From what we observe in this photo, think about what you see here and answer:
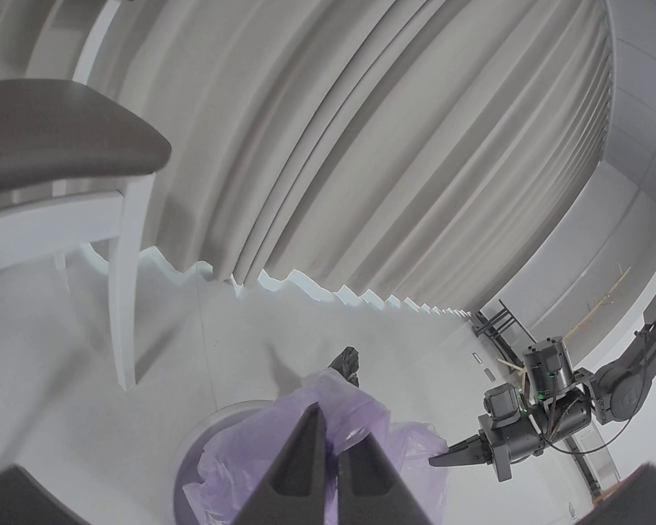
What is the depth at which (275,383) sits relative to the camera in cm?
52.5

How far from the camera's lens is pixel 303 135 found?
20.28 inches

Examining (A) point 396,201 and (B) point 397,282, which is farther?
(B) point 397,282

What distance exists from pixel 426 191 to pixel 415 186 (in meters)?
0.121

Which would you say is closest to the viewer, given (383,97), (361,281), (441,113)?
(383,97)

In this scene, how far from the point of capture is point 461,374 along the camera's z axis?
1158mm

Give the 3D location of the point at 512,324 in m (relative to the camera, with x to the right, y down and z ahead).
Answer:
(2.246, 0.699, 2.274)

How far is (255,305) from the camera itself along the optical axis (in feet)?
2.336

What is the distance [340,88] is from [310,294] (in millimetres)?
724

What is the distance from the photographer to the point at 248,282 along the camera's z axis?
0.705 m

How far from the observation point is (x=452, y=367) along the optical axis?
115.7 cm

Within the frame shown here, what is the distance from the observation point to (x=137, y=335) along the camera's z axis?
0.406 metres

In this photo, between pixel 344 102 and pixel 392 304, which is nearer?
pixel 344 102

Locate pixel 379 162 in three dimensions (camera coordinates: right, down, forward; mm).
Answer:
(168, -328, 722)

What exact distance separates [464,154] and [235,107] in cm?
81.9

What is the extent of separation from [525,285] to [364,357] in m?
2.714

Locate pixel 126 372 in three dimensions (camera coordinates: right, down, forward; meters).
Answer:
(-0.343, 0.177, 0.281)

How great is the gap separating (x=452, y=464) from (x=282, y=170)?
24.99 inches

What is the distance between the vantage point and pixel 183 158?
48.5cm

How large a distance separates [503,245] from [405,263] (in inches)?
42.42

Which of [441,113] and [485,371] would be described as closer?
[441,113]

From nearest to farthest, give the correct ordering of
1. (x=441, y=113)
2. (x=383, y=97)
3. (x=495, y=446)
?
(x=495, y=446) < (x=383, y=97) < (x=441, y=113)

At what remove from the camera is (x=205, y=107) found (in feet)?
1.422
